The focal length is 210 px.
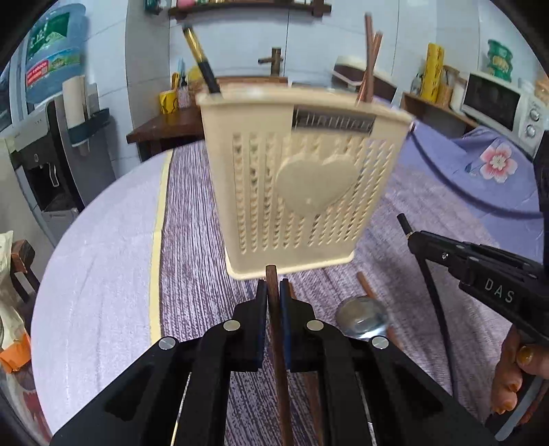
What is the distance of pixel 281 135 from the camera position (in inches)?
4.11

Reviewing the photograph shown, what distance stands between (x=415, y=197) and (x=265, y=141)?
347 millimetres

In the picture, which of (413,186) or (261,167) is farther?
(413,186)

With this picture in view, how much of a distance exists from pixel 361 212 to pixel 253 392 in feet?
0.540

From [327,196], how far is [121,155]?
90.6 cm

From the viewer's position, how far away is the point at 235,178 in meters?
0.118

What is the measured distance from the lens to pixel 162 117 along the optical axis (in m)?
0.702

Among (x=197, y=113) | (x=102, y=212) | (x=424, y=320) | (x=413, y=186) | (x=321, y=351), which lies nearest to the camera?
(x=321, y=351)

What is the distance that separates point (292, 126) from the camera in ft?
0.333

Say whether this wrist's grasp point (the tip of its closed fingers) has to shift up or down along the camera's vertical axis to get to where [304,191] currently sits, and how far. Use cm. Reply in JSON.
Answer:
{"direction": "up", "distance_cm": 6.0}

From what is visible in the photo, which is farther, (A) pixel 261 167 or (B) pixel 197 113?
(B) pixel 197 113

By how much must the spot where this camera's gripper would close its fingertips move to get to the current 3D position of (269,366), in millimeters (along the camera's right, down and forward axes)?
(-4, 67, 4)

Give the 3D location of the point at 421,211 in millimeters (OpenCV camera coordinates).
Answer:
(249, -33, 293)

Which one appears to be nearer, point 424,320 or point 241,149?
point 241,149

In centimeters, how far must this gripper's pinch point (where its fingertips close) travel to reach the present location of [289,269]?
6.9

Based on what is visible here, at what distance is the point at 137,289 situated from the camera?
170mm

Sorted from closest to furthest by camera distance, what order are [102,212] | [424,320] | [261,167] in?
1. [261,167]
2. [424,320]
3. [102,212]

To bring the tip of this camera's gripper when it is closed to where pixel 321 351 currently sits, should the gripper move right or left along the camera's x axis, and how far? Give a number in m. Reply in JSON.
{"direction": "right", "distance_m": 0.017}

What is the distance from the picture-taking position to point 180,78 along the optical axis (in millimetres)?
750

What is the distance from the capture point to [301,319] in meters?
0.083

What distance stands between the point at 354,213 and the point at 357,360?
126mm

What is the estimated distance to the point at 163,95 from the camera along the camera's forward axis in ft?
2.316

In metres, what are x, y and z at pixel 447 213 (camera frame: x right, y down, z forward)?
(0.328, -0.032, 0.297)

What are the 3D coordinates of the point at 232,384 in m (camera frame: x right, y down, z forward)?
(-0.030, 0.112, 0.122)

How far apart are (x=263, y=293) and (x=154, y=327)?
11.8 cm

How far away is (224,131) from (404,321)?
21.2 centimetres

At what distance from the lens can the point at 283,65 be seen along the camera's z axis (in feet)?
2.622
